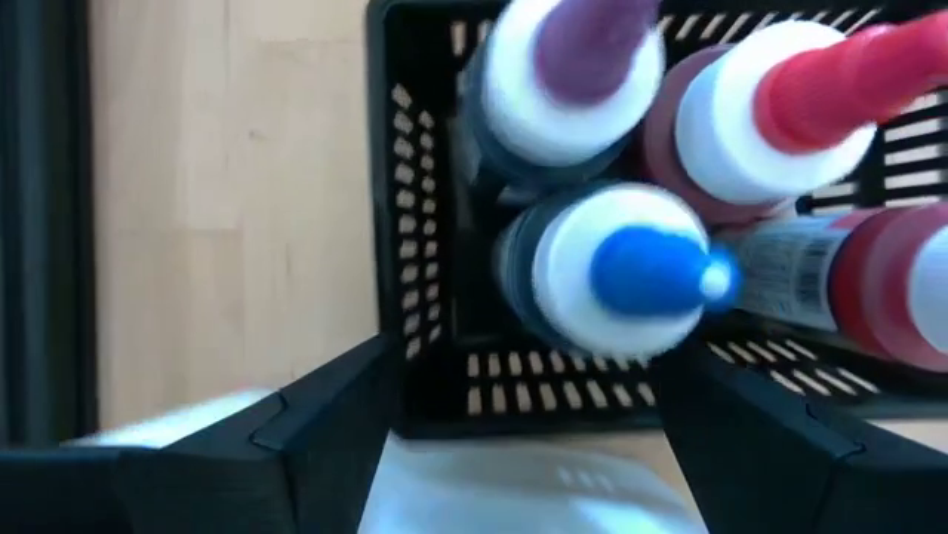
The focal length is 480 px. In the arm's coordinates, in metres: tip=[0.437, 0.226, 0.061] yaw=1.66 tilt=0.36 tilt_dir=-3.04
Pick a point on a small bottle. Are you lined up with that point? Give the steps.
Small bottle: pixel (611, 273)
Where the gripper would land: (508, 327)
Gap right in the image: about 0.011 m
Gap up in the image: about 0.018 m
Image right, in the arm's axes = (cos(yaw), sin(yaw)) = (cos(1.66), sin(1.66)) = (-0.089, 0.996)
Image up, in the arm's axes = (-sin(yaw), cos(yaw)) = (-0.996, -0.089)
Move = gap right * image right + gap up * image up = 0.011 * (-0.089, 0.996) + 0.018 * (-0.996, -0.089) = (-0.019, 0.009) m
Target = tip + move = (0.437, 0.226) + (-0.019, 0.009) = (0.418, 0.235) m
Distance to move = sqrt((-0.019)^2 + 0.009^2) = 0.021 m
Lined up (within 0.02 m)? 0.021 >= 0.02, so no
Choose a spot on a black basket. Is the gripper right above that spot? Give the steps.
Black basket: pixel (492, 384)
Where the gripper would land: (508, 327)
Gap right in the image: about -0.006 m
Gap up in the image: about -0.013 m
Image right, in the arm's axes = (cos(yaw), sin(yaw)) = (cos(1.66), sin(1.66)) = (-0.089, 0.996)
Image up, in the arm's axes = (-sin(yaw), cos(yaw)) = (-0.996, -0.089)
Move = gap right * image right + gap up * image up = -0.006 * (-0.089, 0.996) + (-0.013) * (-0.996, -0.089) = (0.013, -0.005) m
Target = tip + move = (0.437, 0.226) + (0.013, -0.005) = (0.450, 0.221) m
Distance to move = sqrt(0.013^2 + (-0.005)^2) = 0.014 m
Lined up (within 0.02 m)? 0.014 < 0.02, so yes
